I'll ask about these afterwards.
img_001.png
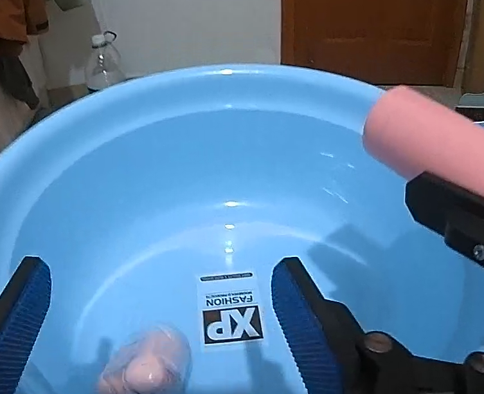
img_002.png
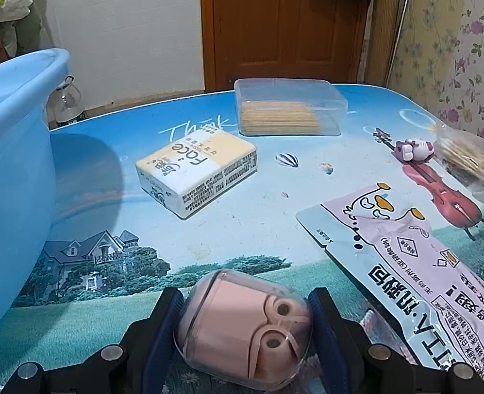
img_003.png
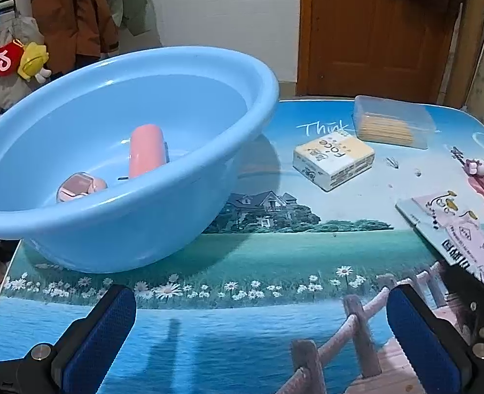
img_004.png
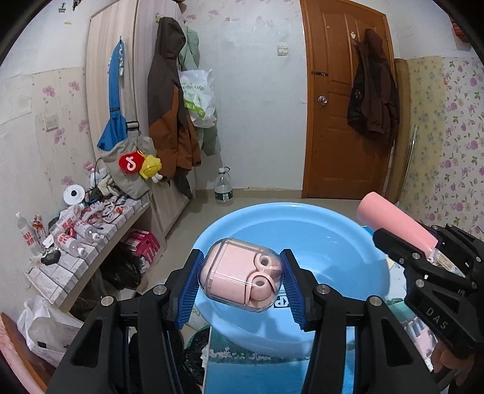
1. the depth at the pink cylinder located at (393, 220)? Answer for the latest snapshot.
~11.9 cm
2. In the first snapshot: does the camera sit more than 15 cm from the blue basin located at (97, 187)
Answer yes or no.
Yes
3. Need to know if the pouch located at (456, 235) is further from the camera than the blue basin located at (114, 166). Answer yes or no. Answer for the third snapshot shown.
No
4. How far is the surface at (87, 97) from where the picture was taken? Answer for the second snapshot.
~135.0 cm
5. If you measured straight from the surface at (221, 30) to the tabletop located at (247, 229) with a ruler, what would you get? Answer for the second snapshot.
~141.2 cm
